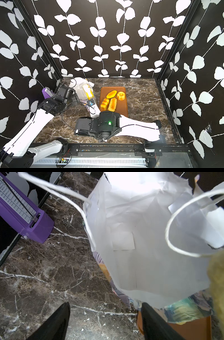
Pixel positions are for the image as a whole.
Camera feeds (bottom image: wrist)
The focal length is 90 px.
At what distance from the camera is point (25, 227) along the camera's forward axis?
256 mm

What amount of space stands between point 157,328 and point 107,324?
11.63 inches

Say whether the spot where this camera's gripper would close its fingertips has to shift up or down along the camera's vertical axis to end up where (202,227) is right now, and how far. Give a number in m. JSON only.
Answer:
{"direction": "up", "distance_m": 0.087}

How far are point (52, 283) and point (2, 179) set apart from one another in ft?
0.89

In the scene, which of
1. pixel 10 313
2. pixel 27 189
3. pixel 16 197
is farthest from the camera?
pixel 27 189

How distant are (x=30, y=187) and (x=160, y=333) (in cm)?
54.9

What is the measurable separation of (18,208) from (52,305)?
0.908ft

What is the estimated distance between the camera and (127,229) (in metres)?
0.38

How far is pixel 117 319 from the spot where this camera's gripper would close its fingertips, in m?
0.28

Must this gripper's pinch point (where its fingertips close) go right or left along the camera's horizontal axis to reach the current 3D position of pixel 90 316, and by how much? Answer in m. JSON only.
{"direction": "left", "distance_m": 0.061}

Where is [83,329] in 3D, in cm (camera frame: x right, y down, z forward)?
(-9.1, 21.4, 29.3)

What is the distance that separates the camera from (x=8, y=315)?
25.2 cm

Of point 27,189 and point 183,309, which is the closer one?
point 183,309

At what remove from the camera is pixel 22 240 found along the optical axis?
306 mm

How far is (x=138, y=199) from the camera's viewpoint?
20.6 centimetres

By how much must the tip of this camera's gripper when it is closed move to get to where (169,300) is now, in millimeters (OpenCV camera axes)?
(95, 14, 58)

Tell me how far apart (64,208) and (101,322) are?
43.4 cm

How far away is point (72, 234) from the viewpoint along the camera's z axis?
358mm

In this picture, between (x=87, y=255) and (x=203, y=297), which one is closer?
(x=203, y=297)

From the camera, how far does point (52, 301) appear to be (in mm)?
287

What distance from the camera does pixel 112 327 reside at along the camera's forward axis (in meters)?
0.32

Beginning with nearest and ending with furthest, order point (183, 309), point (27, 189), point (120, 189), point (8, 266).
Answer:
point (183, 309) < point (120, 189) < point (8, 266) < point (27, 189)

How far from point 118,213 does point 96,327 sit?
33.4cm

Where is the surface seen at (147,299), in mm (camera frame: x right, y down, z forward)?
(53, 63, 154)

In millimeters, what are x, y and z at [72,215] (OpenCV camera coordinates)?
(-168, -161, 380)

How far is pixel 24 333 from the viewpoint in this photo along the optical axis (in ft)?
0.83

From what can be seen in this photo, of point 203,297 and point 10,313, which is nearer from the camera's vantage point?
point 203,297
